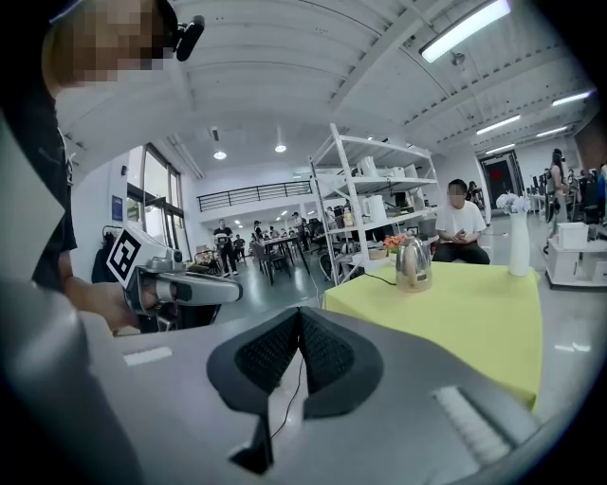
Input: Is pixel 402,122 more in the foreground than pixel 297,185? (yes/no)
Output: Yes.
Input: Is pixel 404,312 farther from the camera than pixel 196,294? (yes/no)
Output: Yes.
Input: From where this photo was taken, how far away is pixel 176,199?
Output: Around 4.67 metres.
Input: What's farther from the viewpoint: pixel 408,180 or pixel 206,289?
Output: Pixel 408,180.
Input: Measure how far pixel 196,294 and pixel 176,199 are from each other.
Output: Around 6.88 metres.
